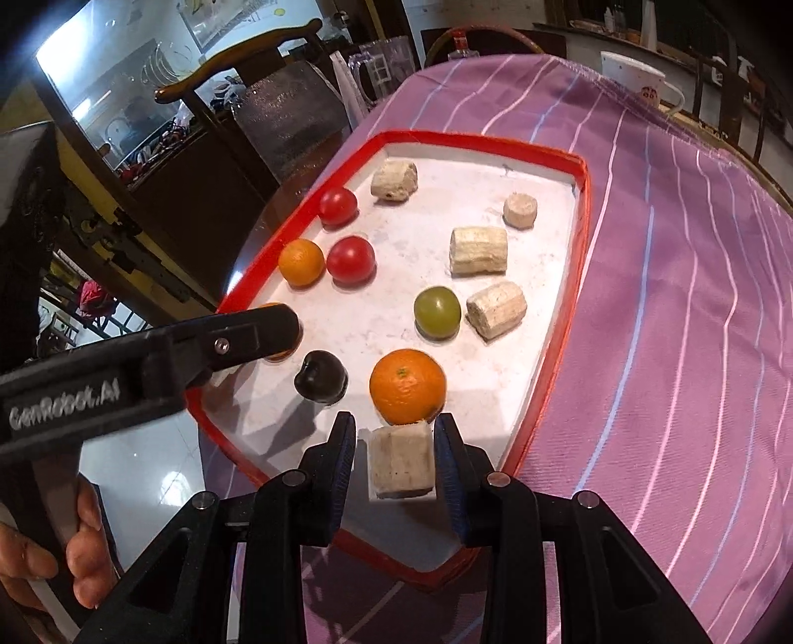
(1) Which way should the camera turn, right or left, for the red-rimmed white tray at pixel (x=580, y=233) to still be visible after whatever is at the centre of the current view has left the frame?
a: left
b: right
Solution: b
(2) Would cropping away the left half of the photo leave the part of the red-rimmed white tray at pixel (x=580, y=233) in it?
a: no
b: yes
Solution: b
